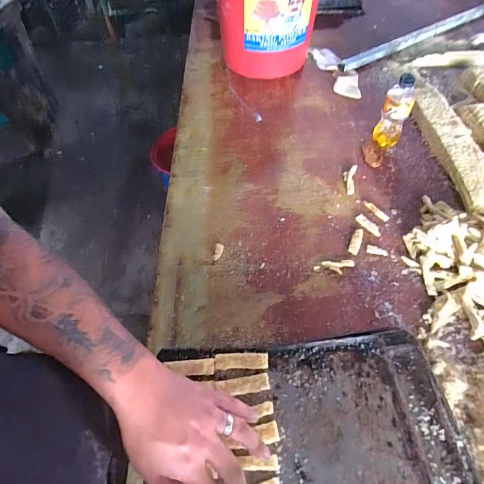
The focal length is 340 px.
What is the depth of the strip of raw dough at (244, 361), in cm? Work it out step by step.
Edge pixels: (214, 362), (268, 360)
Real span ≈ 7.6 cm
Apparent span = sqrt((268 - 214)^2 + (362 - 360)^2) = 54 px
Depth = focal length * real span / apparent span = 340 * 7.6 / 54 = 47.9 cm
